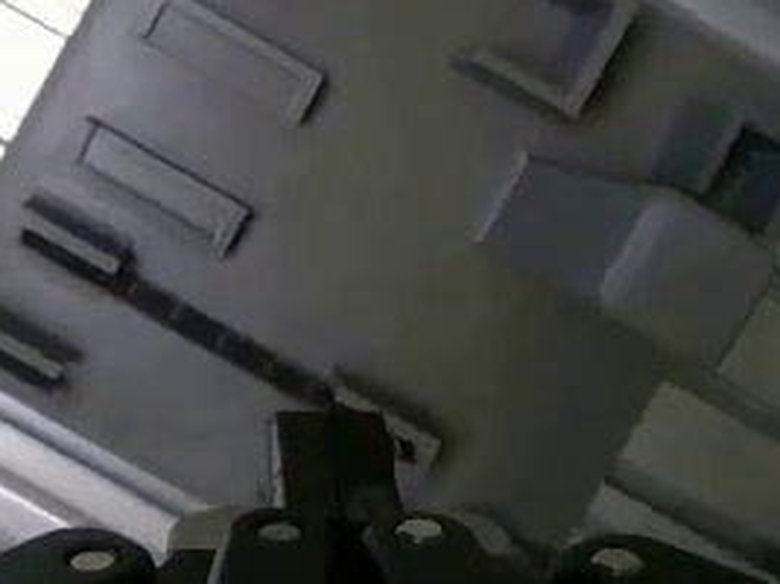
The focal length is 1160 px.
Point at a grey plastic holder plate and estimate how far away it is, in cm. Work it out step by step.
Position in the image: (252, 185)
Endpoints: (69, 44), (658, 380)
Size in pixels = √((658 − 69)² + (380 − 44)²) = 678 px
Actual size ≈ 21.5 cm
Depth = focal length × actual size / size in pixels = 1160 × 21.5 / 678 = 36.8 cm
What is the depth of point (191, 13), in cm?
35.1
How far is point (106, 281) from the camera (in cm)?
34.7
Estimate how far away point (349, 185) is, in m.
0.362
